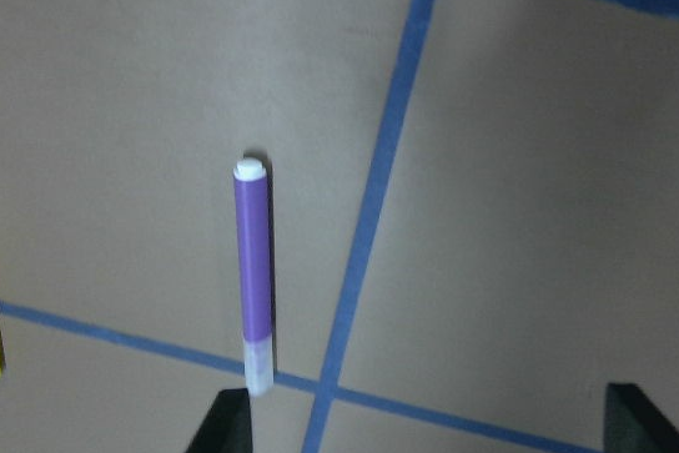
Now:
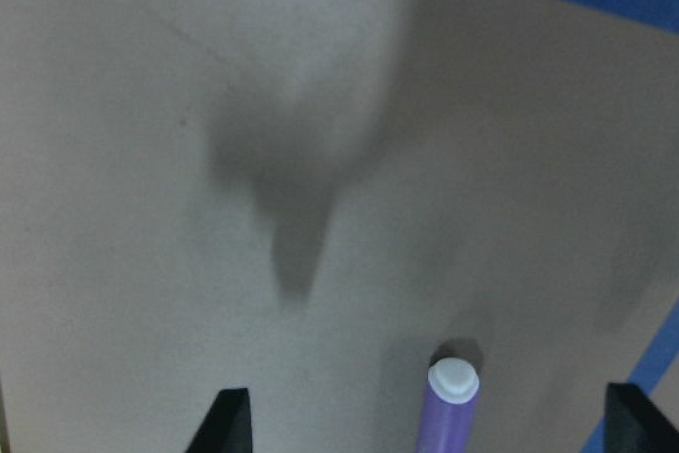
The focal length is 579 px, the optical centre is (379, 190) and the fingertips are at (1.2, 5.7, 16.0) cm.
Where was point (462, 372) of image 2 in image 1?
[252, 163]
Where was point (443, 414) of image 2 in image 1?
[242, 190]
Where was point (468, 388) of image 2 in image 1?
[255, 172]
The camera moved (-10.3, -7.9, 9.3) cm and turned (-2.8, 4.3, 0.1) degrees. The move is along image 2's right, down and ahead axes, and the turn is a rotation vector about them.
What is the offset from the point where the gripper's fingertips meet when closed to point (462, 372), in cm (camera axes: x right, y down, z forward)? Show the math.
Match in image 1: (252, 163)
Lens distortion: small
With the camera's turn undone = (252, 163) rotated by (2.8, -4.3, -0.1) degrees = (205, 134)
Shift in x = 205 - 462 = -257 px
Pixels from centre = 205 - 379 = -174 px
Depth = (focal length * move right - pixels from centre * move ahead) / shift = (579 * (-10.3) - (-174) * 9.3) / (-257) = (-5963.7 - (-1618.2)) / (-257) = -4345.5 / (-257) = 16.9 cm
Right of the camera = (x - centre x) * depth / focal length = (462 - 379) * 16.9 / 579 = 2.4 cm
Down from the camera = (y - centre y) * depth / focal length = (372 - 190) * 16.9 / 579 = 5.3 cm
Offset = (right, down, depth) - fingertips = (2.4, 5.3, 16.9) - (1.2, 5.7, 16.0) = (1.2, -0.4, 0.9) cm
Is that point where the fingertips would close? maybe
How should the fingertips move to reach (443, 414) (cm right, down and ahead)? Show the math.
Match in image 1: (242, 190)
Lens distortion: small
With the camera's turn undone = (242, 190) rotated by (2.8, -4.3, -0.1) degrees = (195, 162)
Shift in y = 162 - 414 = -252 px
Pixels from centre = 162 - 190 = -28 px
Depth = (focal length * move down - pixels from centre * move ahead) / shift = (579 * (-7.9) - (-28) * 9.3) / (-252) = (-4574.1 - (-260.4)) / (-252) = -4313.7 / (-252) = 17.1 cm
Right of the camera = (x - centre x) * depth / focal length = (443 - 379) * 17.1 / 579 = 1.9 cm
Down from the camera = (y - centre y) * depth / focal length = (414 - 190) * 17.1 / 579 = 6.6 cm
Offset = (right, down, depth) - fingertips = (1.9, 6.6, 17.1) - (1.2, 5.7, 16.0) = (0.7, 0.9, 1.1) cm
Is that point where the fingertips would close? maybe
